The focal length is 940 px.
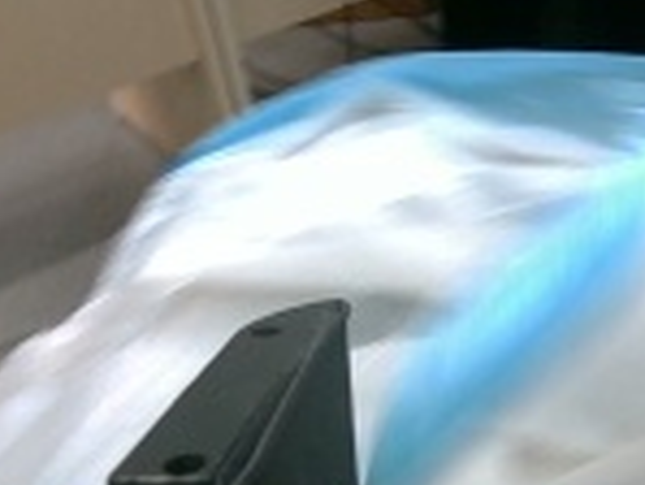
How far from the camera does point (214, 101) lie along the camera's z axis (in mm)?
1689

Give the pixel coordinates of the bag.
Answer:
[612, 435]

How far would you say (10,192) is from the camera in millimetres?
2042

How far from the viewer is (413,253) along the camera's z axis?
0.22 meters

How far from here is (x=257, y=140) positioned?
272 mm

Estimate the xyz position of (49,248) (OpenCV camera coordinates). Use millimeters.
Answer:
(-469, 16, 1856)

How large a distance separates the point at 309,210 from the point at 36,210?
5.929 feet

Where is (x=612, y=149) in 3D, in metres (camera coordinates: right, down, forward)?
(0.069, -0.023, 0.219)

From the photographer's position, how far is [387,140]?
9.73 inches

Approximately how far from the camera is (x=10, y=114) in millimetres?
1532

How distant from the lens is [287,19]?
5.454ft

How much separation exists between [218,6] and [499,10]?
443 millimetres

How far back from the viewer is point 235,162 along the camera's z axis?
269mm
